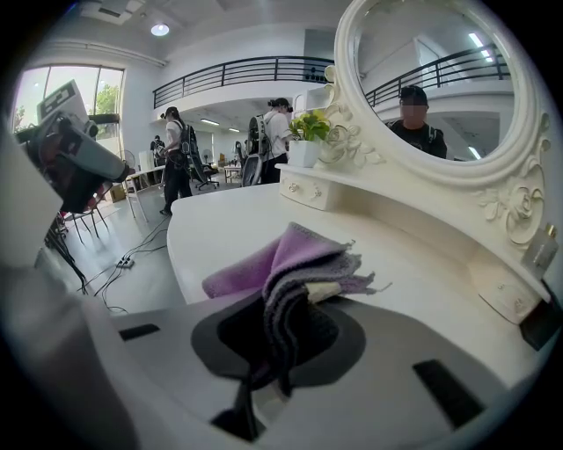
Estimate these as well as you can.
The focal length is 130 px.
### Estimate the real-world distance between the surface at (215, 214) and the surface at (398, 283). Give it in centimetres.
33.8 centimetres

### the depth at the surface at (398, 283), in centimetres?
13.2 centimetres

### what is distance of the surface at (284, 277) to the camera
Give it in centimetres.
8.0 centimetres

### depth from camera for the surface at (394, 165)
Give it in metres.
0.243 metres

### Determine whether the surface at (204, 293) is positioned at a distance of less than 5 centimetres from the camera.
no

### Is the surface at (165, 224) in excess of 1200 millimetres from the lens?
yes

